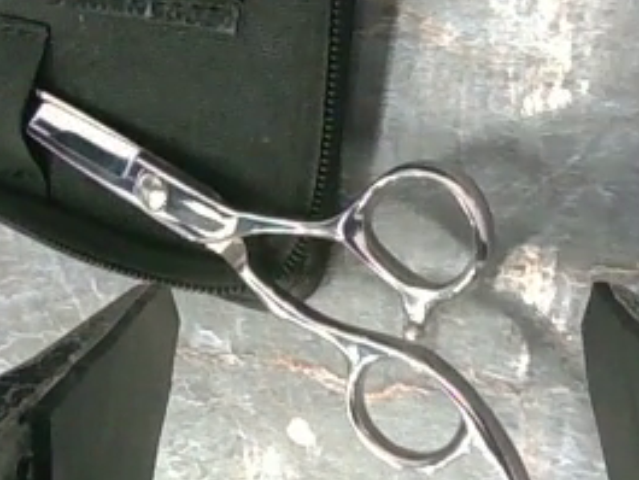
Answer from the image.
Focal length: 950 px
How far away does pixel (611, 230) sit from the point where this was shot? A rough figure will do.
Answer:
Approx. 158 mm.
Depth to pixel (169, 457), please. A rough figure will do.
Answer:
Approx. 242 mm.
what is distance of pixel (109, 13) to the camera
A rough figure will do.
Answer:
Approx. 201 mm.
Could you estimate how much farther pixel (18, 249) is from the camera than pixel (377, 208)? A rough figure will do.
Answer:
Approx. 70 mm.
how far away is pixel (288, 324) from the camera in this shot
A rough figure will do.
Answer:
Approx. 207 mm.
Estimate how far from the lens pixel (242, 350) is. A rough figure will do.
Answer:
Approx. 216 mm.
